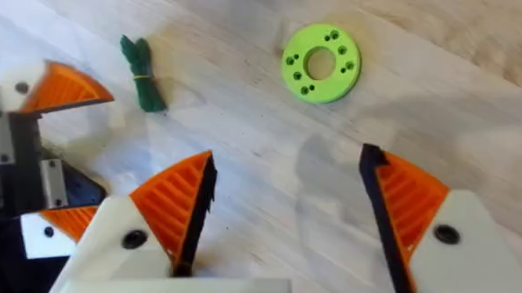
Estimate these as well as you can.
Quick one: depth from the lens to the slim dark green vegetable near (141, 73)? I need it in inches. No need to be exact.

17 in

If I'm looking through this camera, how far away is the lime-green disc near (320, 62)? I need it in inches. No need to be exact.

16 in

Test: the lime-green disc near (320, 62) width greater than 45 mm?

yes

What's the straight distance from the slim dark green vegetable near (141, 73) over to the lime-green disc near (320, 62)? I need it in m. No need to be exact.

0.24 m

